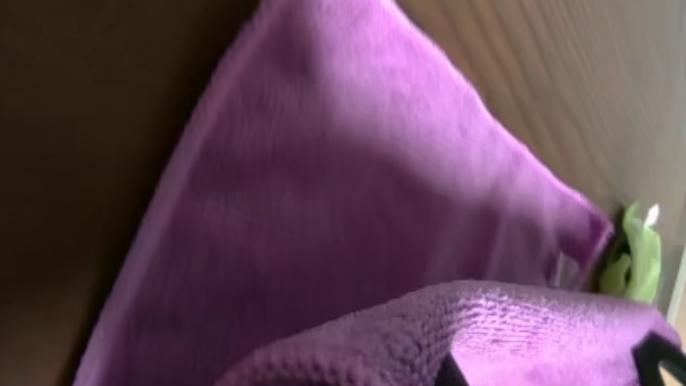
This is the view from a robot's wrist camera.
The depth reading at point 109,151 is 107 mm.
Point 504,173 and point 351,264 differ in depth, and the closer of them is point 351,264.
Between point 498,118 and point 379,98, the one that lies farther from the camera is point 498,118.
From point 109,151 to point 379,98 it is 81 mm.
